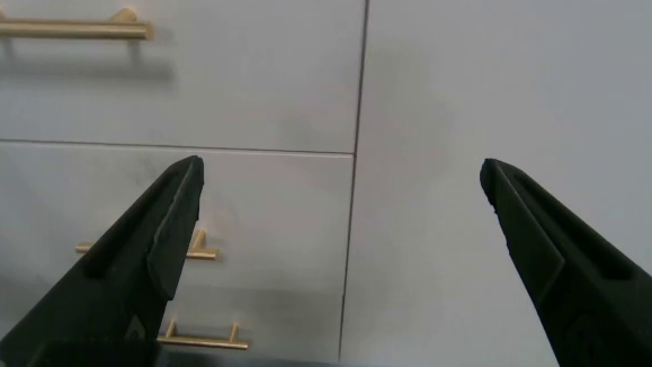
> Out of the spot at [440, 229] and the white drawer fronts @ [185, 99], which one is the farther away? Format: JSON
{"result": "spot at [440, 229]"}
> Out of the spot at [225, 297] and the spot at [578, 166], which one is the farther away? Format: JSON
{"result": "spot at [225, 297]"}
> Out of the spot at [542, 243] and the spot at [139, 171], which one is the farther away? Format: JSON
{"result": "spot at [139, 171]"}
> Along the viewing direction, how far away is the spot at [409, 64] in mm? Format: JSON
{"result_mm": 227}
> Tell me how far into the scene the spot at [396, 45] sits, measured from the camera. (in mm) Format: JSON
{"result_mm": 219}
